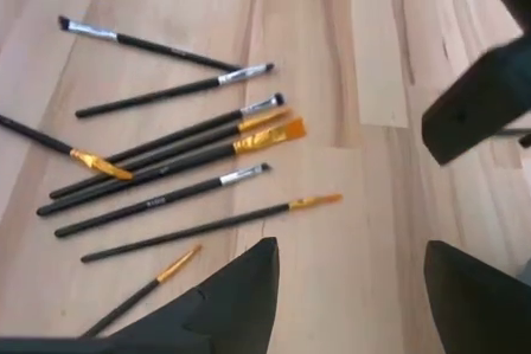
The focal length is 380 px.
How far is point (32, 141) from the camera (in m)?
0.258
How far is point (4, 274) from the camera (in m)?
0.218
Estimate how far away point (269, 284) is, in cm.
9.1
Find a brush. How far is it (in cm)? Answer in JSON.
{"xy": [287, 132], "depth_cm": 29.1}
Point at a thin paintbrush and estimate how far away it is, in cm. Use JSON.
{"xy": [93, 160], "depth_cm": 25.0}
